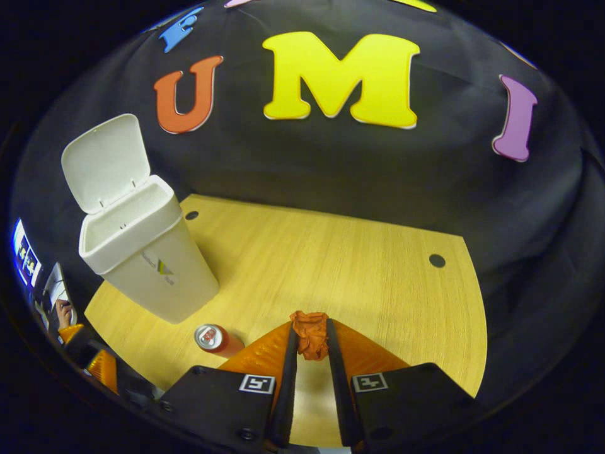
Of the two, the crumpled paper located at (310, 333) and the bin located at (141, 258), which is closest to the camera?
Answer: the crumpled paper
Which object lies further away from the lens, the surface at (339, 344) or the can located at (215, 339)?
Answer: the can located at (215, 339)
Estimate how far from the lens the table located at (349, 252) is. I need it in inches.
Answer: about 20.4 inches
